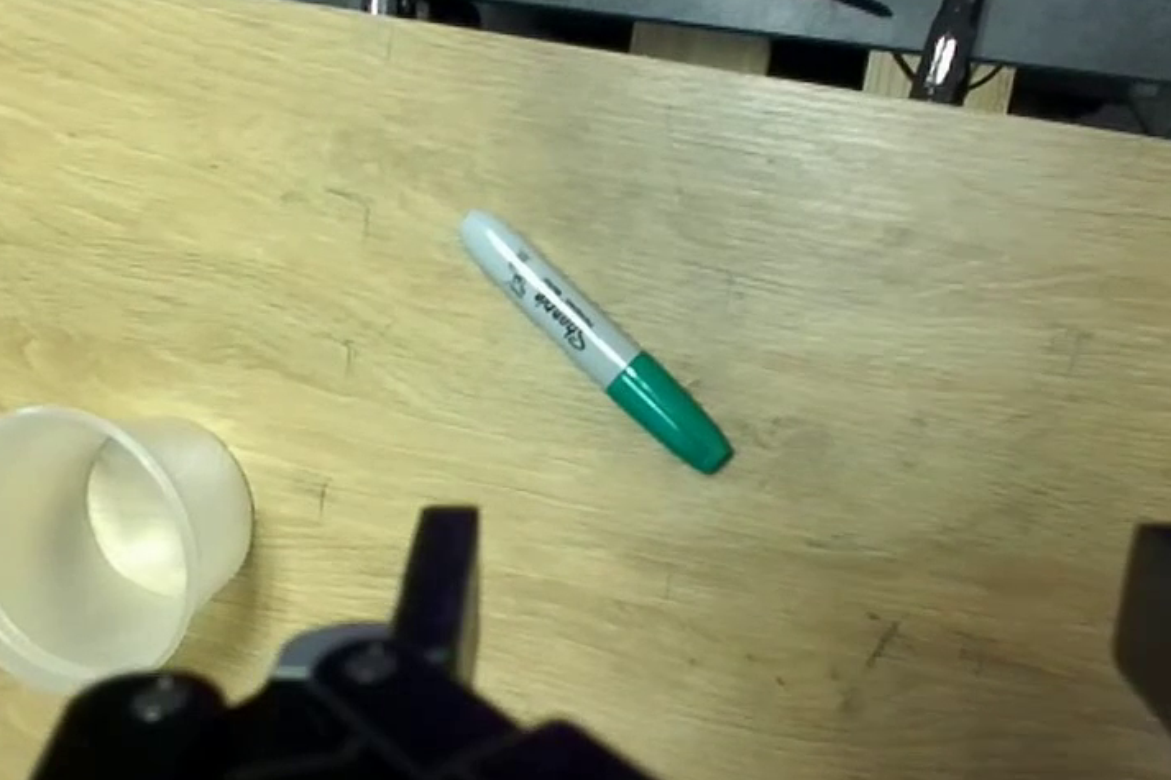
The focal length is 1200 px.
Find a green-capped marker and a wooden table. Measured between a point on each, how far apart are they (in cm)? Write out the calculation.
Green-capped marker: at (593, 342), depth ≈ 46.6 cm
Wooden table: at (1134, 345), depth ≈ 42.9 cm
Difference in the image plane ≈ 19.1 cm
Depth difference = 46.6 - 42.9 = 3.7 cm
Straight-line distance = √(difference in the image plane² + depth difference²) = √(19.1² + 3.7²) = 19.5 cm
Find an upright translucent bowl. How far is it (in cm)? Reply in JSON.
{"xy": [43, 560], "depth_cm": 52.1}
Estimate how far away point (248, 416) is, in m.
0.52
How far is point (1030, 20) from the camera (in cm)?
49.3
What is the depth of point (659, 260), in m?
0.47
